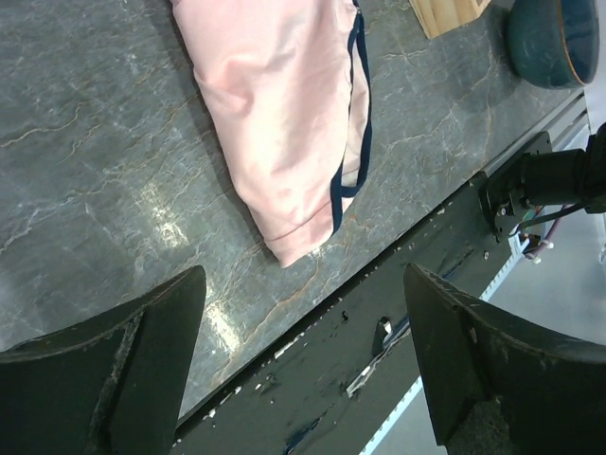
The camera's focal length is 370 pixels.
Prompt: With respect to the gripper, is the pink fabric near (272, 61) located on the left or on the right? Tell me briefly.
Response: Left for the pink fabric near (272, 61).

Prompt: How far must the end effector move forward until its tips are level with the pink fabric near (272, 61)? Tell me briefly.
Response: 0.138 m along the approach axis.

